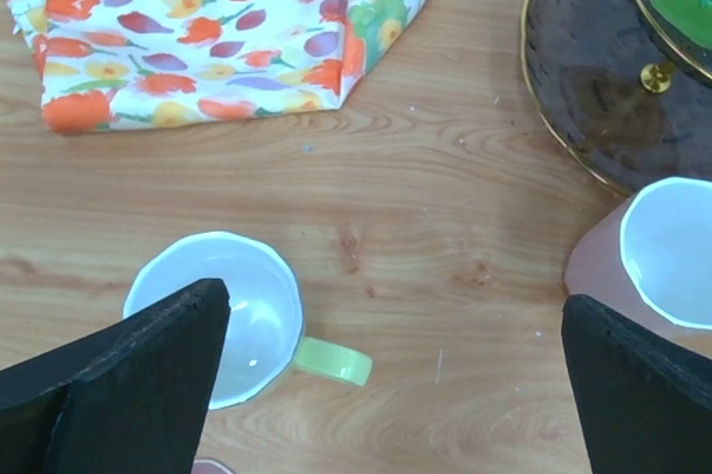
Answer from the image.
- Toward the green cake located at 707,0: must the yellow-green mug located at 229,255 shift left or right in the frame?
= right
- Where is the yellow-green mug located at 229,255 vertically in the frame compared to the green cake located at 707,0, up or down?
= down
